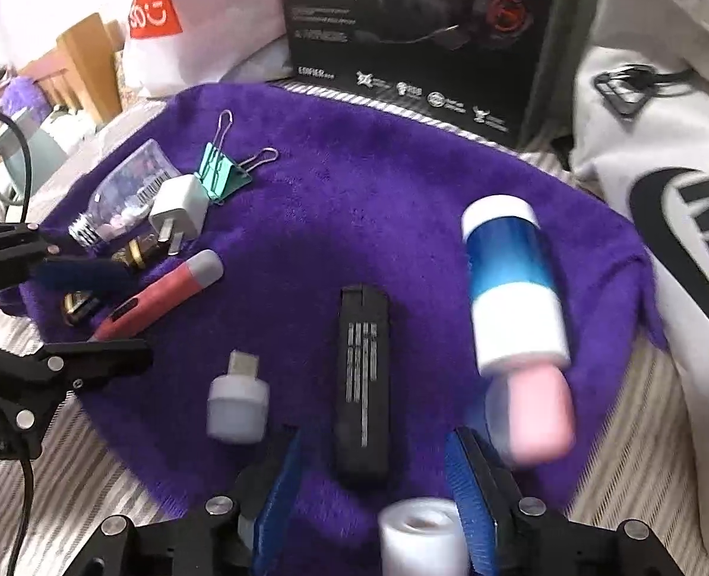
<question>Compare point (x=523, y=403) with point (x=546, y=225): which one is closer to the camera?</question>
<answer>point (x=523, y=403)</answer>
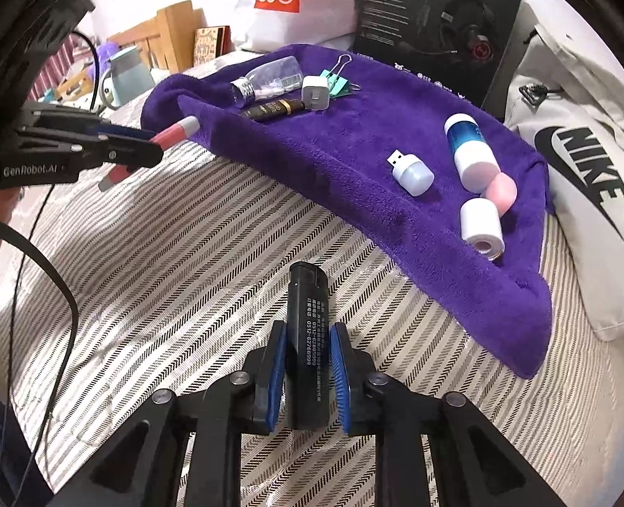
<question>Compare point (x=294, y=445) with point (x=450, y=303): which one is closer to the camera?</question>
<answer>point (x=294, y=445)</answer>
